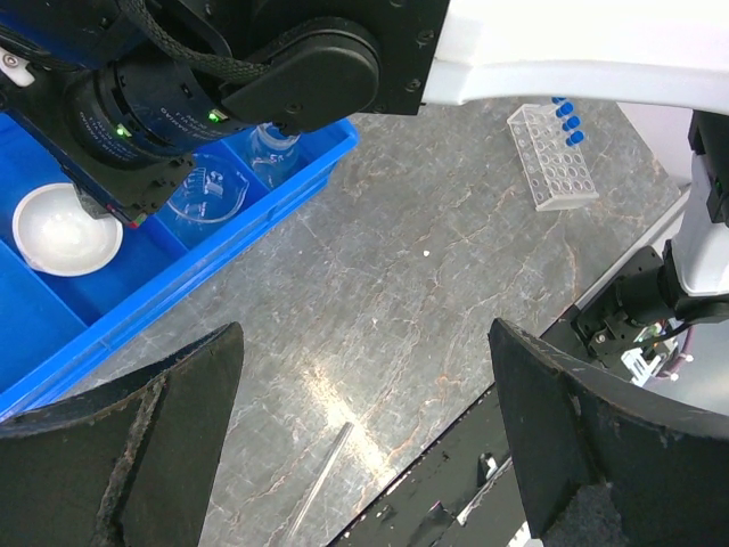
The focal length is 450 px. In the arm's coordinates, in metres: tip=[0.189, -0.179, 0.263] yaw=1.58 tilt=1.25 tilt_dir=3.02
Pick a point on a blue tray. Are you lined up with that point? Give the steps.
Blue tray: at (62, 324)
Where the gripper would land if lowered straight down: (261, 394)
Error right in the picture ≈ -0.154 m
Error up in the picture ≈ 0.046 m
Picture right, in the arm's axes = (cos(yaw), sin(yaw)) = (cos(1.58), sin(1.58)) = (-0.009, 1.000)
Picture up, in the arm's axes = (-sin(yaw), cos(yaw)) = (-1.000, -0.009)
Move = error right × picture right + error up × picture up = -0.154 × (-0.009, 1.000) + 0.046 × (-1.000, -0.009) = (-0.045, -0.154) m
Goal = tip + move = (0.189, -0.179) + (-0.045, -0.154) = (0.144, -0.333) m
Distance to move = √((-0.045)² + (-0.154)²) = 0.160 m
Lined up (within 0.02 m)? 0.160 ≥ 0.02, so no
